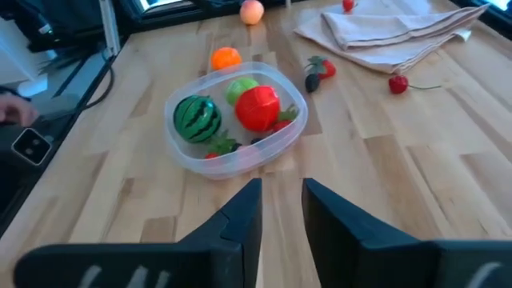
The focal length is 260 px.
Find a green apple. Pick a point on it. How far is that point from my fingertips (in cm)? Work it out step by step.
Where the fingertips would meet: pixel (286, 190), depth ≈ 10.9 cm
Green apple: pixel (244, 83), depth ≈ 35.5 cm
Ahead = object depth - fingertip depth = 35.5 - 10.9 = 24.6 cm
Right of the fingertips ≈ -3.4 cm
Down from the fingertips ≈ -10.3 cm
Total distance = √(ahead² + right² + down²) = √(24.6² + (-3.4)² + (-10.3)²) = 26.9 cm
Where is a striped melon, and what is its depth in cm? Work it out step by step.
Location: (196, 117)
Edge pixels: (182, 100), (211, 136)
Size in pixels = √((211 - 182)² + (136 - 100)²) = 46 px
Actual size ≈ 5.5 cm
Depth = focal length × actual size / size in pixels = 260 × 5.5 / 46 = 31.1 cm
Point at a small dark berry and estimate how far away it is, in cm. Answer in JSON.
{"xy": [312, 79], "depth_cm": 38.1}
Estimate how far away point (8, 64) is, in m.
0.612
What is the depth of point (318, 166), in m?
0.296
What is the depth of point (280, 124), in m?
0.309
